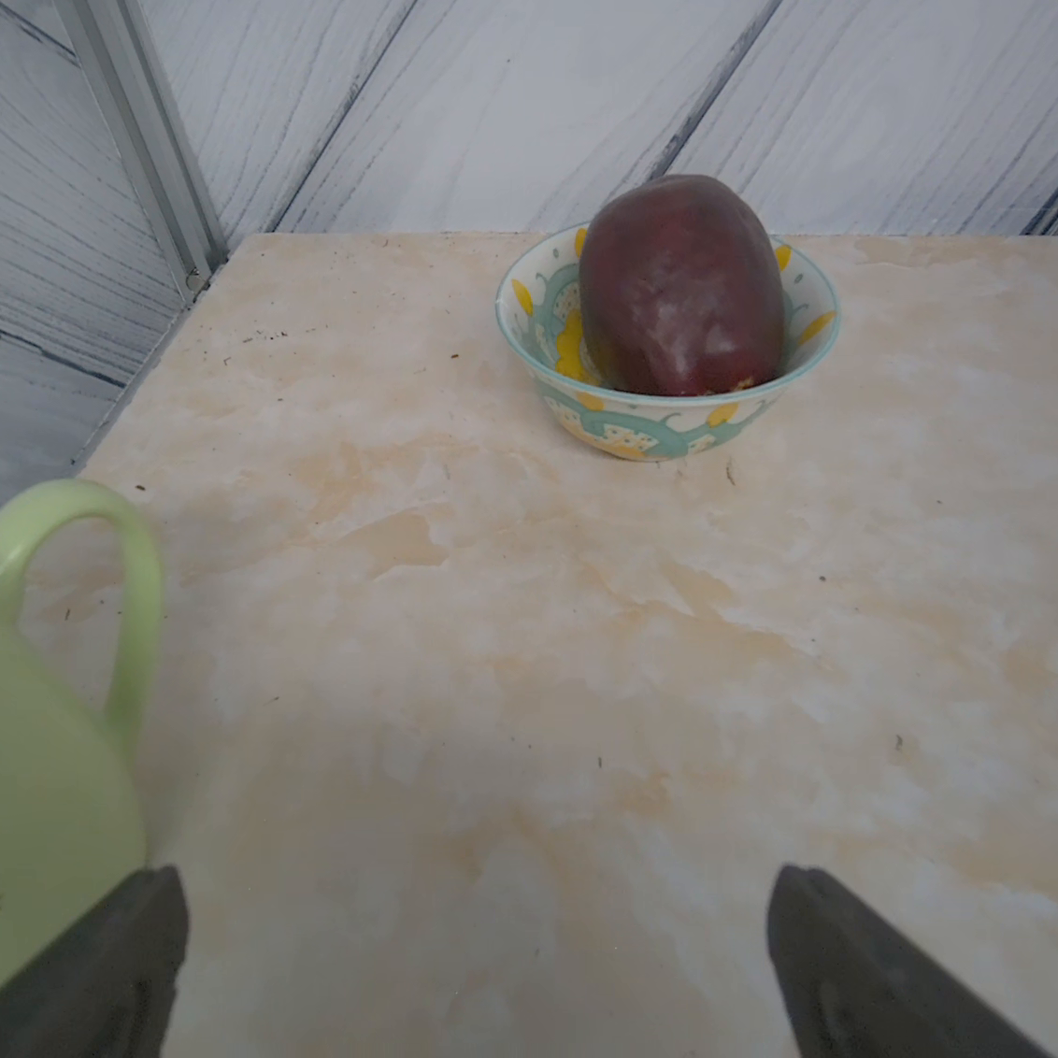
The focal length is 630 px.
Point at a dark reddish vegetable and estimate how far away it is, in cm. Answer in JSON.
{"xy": [681, 293], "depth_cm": 20.1}
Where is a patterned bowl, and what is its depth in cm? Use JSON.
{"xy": [644, 429], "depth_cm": 21.4}
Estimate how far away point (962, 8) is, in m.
0.286
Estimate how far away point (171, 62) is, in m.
0.359
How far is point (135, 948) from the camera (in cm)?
8.0
